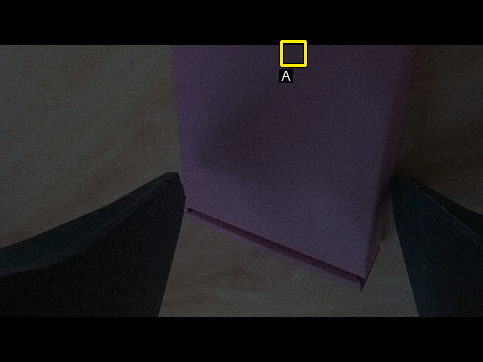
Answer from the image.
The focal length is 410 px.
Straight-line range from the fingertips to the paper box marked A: 0.049 m.
